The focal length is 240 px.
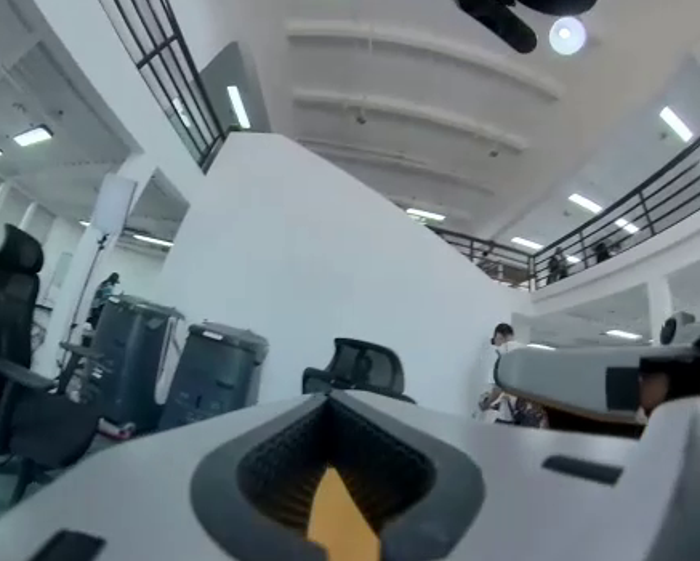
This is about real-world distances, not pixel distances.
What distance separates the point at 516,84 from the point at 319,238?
558.6 cm

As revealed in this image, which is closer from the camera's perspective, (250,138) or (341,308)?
(341,308)

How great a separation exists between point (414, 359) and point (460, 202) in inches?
275.97

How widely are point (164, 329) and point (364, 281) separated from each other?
1.979 meters

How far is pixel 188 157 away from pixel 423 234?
3016 millimetres

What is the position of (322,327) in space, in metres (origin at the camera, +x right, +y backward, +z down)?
(-0.270, -2.394, 0.478)

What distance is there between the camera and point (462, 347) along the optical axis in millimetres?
2525

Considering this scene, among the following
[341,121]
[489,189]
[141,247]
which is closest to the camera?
[141,247]

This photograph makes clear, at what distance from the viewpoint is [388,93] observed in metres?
4.777

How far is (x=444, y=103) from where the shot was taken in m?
4.756

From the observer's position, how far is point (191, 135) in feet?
8.290

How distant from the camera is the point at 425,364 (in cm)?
241.9

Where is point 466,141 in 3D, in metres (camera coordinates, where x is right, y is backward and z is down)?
(3.108, -5.527, -3.581)

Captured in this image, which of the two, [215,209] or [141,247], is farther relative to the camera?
[141,247]

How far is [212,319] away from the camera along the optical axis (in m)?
2.280

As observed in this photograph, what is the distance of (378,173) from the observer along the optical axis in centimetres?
715.0

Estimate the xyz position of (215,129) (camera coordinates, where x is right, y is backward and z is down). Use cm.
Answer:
(-200.4, -296.1, -230.8)

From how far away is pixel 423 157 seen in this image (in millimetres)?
6346

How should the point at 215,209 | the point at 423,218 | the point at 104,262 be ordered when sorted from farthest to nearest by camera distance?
the point at 423,218, the point at 215,209, the point at 104,262

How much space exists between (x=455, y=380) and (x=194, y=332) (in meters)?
2.515

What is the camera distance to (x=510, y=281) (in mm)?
5120

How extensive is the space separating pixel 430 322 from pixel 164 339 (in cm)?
258.4

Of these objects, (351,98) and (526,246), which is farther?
(526,246)
